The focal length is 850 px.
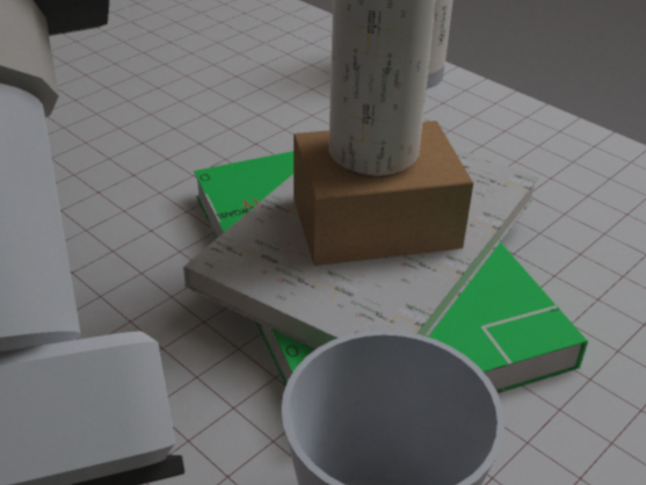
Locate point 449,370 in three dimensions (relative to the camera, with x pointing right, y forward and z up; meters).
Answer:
(0.057, 0.383, -0.058)

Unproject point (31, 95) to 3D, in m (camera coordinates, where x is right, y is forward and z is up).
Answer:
(-0.086, 0.250, 0.043)

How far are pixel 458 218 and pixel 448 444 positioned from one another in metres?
0.151

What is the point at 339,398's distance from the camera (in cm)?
39.7

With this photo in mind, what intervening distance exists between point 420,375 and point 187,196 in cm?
28.7

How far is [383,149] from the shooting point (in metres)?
0.470

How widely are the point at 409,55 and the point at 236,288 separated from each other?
0.161 metres

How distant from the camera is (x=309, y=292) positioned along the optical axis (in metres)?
0.483

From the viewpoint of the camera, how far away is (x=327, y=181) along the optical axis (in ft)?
1.584

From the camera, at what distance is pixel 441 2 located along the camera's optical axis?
707 mm

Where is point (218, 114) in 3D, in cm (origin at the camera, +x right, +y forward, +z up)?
(-8.8, 71.4, 10.8)

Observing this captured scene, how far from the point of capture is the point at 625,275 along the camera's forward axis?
0.563m

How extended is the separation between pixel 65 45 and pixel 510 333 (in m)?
0.533

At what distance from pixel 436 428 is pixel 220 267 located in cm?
16.7

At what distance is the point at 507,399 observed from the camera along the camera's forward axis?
1.567 ft

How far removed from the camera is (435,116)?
718mm

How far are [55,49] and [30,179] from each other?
610 mm

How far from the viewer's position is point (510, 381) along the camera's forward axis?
482mm
